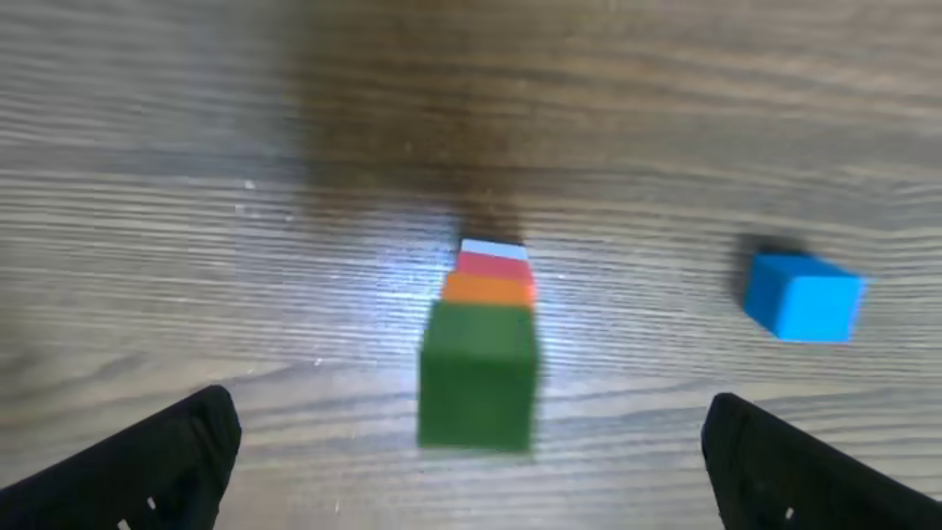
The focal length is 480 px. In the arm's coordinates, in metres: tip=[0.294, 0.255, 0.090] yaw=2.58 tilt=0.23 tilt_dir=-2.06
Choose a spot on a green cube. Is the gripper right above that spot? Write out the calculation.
Green cube: pixel (474, 374)
Spot straight below the gripper: (471, 399)
Gap right in the picture ≈ 0.001 m
Gap up in the picture ≈ 0.006 m
Picture right, in the arm's axes = (cos(yaw), sin(yaw)) = (cos(2.58), sin(2.58)) = (-0.846, 0.533)
Picture up, in the arm's axes = (-sin(yaw), cos(yaw)) = (-0.533, -0.846)
Move = gap right * picture right + gap up * picture up = 0.001 * (-0.846, 0.533) + 0.006 * (-0.533, -0.846) = (-0.004, -0.005) m
Target = tip + move = (0.294, 0.255) + (-0.004, -0.005) = (0.290, 0.250) m
Length of the move = sqrt((-0.004)^2 + (-0.005)^2) = 0.006 m
Lined up (within 0.02 m)? 0.006 < 0.02, so yes
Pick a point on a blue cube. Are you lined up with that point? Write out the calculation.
Blue cube: pixel (802, 296)
Spot straight below the gripper: (471, 399)
Gap right in the picture ≈ 0.119 m
Gap up in the picture ≈ 0.001 m
Picture right, in the arm's axes = (cos(yaw), sin(yaw)) = (cos(2.58), sin(2.58)) = (-0.846, 0.533)
Picture up, in the arm's axes = (-sin(yaw), cos(yaw)) = (-0.533, -0.846)
Move = gap right * picture right + gap up * picture up = 0.119 * (-0.846, 0.533) + 0.001 * (-0.533, -0.846) = (-0.101, 0.063) m
Target = tip + move = (0.294, 0.255) + (-0.101, 0.063) = (0.193, 0.318) m
Length of the move = sqrt((-0.101)^2 + 0.063^2) = 0.119 m
Lined up (within 0.02 m)? 0.119 >= 0.02, so no
